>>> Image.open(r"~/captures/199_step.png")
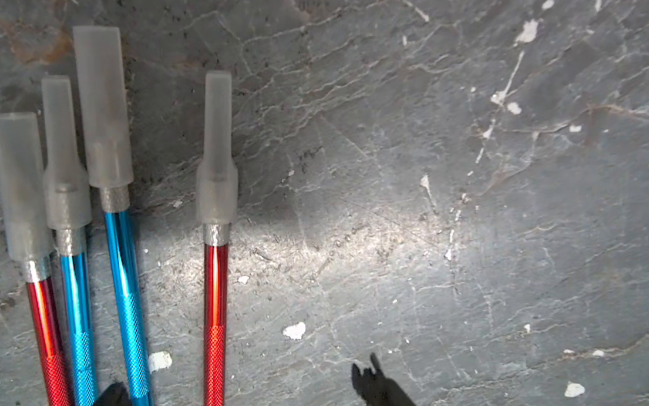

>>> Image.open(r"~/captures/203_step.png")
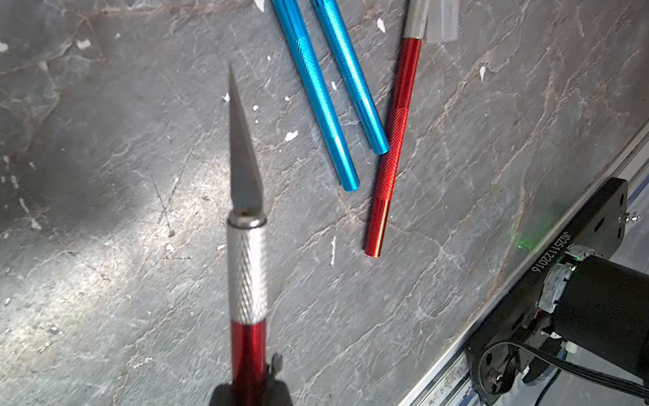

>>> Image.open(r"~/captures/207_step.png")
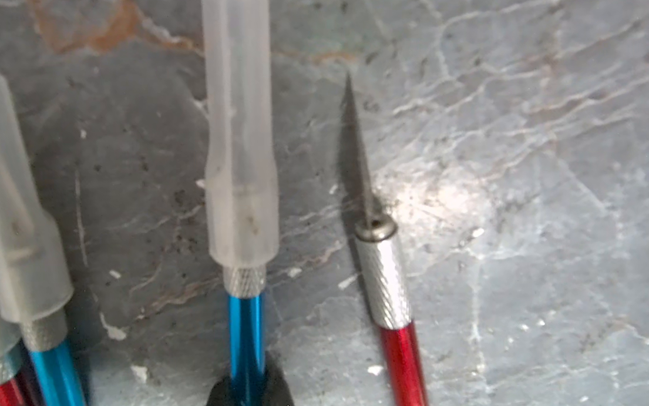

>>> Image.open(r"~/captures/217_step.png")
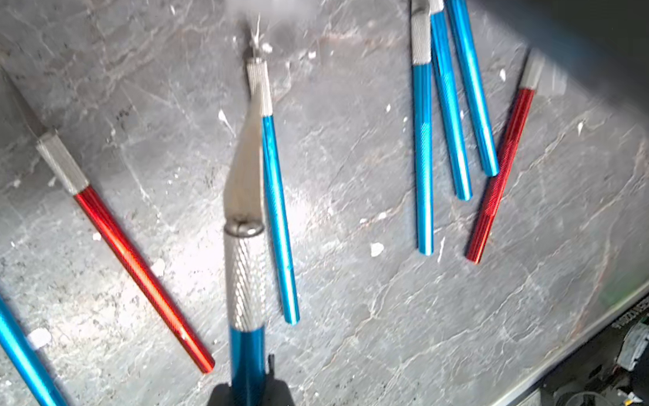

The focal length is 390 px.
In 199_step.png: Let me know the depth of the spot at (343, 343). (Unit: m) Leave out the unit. 0.148
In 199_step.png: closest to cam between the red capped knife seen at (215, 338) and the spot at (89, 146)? spot at (89, 146)
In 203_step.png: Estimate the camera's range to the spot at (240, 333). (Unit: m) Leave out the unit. 0.079
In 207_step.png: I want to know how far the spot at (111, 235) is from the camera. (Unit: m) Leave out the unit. 0.071
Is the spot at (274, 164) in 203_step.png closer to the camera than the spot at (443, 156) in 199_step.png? No
